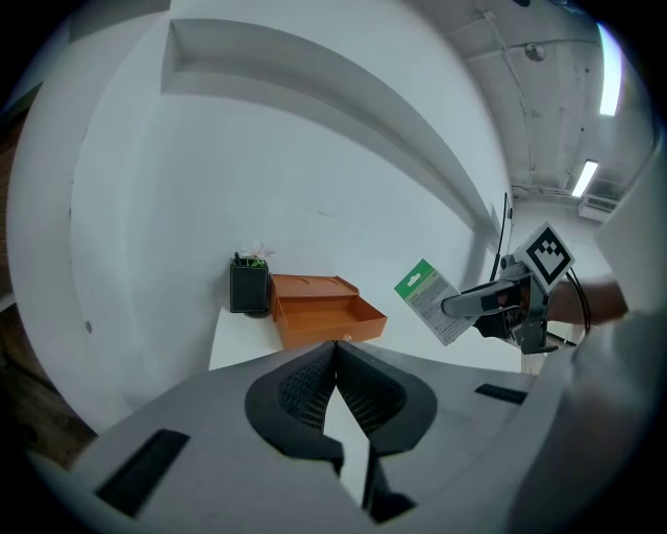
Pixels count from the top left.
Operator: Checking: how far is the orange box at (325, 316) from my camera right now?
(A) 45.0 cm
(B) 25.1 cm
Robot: (A) 45.0 cm
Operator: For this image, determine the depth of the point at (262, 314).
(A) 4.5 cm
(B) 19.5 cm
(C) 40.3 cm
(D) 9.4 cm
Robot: (C) 40.3 cm
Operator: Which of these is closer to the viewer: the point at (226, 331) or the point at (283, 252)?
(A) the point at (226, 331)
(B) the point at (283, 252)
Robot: (A) the point at (226, 331)
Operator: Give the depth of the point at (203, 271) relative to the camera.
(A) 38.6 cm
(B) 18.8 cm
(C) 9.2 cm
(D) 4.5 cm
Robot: (A) 38.6 cm
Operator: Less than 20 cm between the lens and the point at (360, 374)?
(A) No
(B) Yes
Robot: (B) Yes
